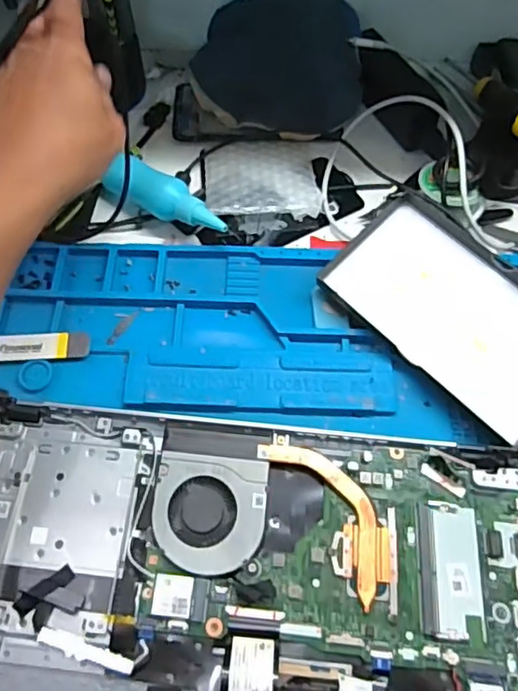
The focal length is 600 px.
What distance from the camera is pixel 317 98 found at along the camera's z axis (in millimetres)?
548

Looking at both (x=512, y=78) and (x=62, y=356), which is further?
(x=512, y=78)

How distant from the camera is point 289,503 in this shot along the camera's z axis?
1.277 feet

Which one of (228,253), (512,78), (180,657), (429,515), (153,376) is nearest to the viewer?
(180,657)

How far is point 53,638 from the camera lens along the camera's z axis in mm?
353

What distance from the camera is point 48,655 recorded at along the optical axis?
350 mm

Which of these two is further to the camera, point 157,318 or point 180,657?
point 157,318

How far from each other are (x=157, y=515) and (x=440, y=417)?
0.661 ft

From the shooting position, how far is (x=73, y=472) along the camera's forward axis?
39.5 cm

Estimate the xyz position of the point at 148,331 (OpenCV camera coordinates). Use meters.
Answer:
(-0.083, -0.012, 0.450)

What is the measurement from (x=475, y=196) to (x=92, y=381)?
12.76 inches

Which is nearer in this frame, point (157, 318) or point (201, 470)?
point (201, 470)

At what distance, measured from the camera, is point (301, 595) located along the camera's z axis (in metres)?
0.363

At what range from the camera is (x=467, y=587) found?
36.9 centimetres

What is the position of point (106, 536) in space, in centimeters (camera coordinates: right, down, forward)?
(-9.4, 11.5, 37.7)

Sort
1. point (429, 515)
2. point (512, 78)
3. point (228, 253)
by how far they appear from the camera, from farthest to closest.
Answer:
point (512, 78), point (228, 253), point (429, 515)

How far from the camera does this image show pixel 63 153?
0.332 meters

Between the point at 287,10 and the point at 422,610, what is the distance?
1.641 feet

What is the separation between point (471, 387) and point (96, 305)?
27.9 cm

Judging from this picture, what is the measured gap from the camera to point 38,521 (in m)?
0.382

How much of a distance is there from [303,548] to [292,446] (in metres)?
0.061

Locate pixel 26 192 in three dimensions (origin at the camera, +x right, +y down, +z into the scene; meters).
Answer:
(-0.128, -0.084, 0.322)

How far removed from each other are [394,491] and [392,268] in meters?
0.160
